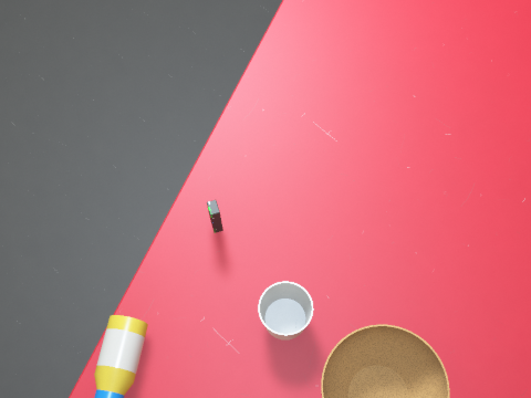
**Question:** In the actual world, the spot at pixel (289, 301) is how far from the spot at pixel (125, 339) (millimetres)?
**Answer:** 185

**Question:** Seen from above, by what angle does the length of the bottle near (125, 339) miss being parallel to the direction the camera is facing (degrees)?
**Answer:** 12

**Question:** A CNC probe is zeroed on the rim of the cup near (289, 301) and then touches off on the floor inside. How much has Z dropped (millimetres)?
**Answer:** 45

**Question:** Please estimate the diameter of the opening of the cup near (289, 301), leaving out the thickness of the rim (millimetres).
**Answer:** 55

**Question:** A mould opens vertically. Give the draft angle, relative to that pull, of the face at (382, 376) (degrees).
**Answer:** 90

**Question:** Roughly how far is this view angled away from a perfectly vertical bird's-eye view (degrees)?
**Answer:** 23

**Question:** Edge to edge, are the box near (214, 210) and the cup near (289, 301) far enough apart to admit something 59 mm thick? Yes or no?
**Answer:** yes

